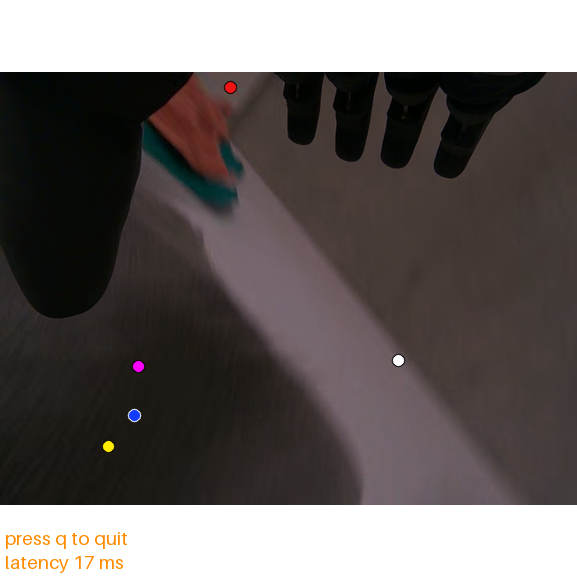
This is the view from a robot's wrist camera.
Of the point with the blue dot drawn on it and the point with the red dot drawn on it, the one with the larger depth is the point with the red dot drawn on it.
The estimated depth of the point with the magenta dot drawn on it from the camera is 8.2 inches.
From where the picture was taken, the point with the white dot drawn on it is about 23.2 inches away.
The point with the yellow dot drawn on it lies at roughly 6.6 inches from the camera.
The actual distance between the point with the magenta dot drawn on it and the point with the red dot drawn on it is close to 31.2 inches.
